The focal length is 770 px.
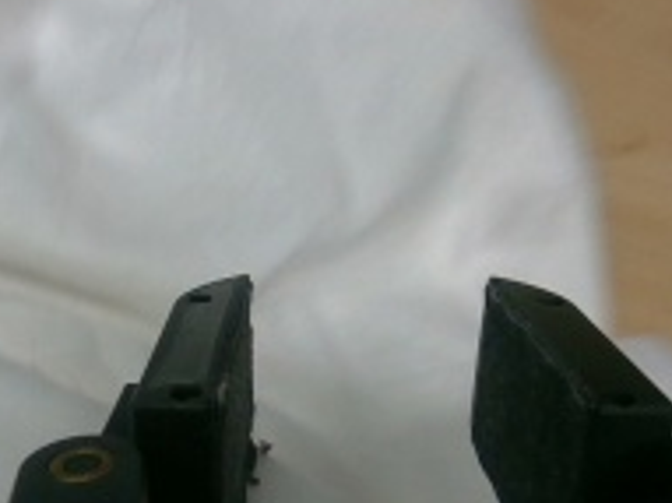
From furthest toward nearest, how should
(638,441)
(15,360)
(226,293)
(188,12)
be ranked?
1. (188,12)
2. (15,360)
3. (226,293)
4. (638,441)

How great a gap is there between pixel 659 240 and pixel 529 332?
0.166 meters

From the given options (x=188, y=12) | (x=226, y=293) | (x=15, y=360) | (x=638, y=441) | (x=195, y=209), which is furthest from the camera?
(x=188, y=12)

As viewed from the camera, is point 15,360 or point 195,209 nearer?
point 15,360

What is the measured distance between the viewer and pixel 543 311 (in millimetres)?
93

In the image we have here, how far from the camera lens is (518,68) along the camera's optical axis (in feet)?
0.874

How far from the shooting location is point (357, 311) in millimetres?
200

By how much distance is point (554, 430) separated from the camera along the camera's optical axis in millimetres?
79

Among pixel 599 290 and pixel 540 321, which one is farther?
pixel 599 290

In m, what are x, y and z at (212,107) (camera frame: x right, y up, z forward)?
(-0.037, 0.043, 0.230)

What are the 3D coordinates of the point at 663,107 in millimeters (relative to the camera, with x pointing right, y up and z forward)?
(111, 48, 270)

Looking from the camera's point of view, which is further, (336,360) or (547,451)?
(336,360)

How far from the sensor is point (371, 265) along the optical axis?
0.686 feet

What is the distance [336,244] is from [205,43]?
83mm

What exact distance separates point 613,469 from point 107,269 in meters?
0.147

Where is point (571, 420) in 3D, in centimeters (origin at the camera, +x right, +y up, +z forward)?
(2.3, -1.7, 7.5)

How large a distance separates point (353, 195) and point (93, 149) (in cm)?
7.4

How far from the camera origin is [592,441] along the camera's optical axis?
0.073 metres

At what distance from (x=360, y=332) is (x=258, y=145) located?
0.066 meters

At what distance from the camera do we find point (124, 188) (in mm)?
208

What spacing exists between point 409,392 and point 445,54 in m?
0.126

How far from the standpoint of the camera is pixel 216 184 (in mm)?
215

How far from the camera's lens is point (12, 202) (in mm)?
198
